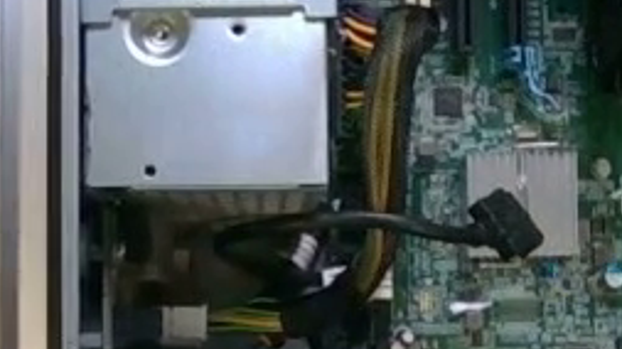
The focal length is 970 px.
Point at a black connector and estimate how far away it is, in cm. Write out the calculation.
Pixel: (505, 224)
Endpoints: (485, 198), (524, 257)
Size in pixels = √((524 - 485)² + (257 - 198)²) = 71 px
True size ≈ 2.4 cm
Distance = focal length × true size / size in pixels = 970 × 2.4 / 71 = 32.8 cm
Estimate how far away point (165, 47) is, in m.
0.251
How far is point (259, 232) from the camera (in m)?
0.320
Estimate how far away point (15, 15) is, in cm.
42.4
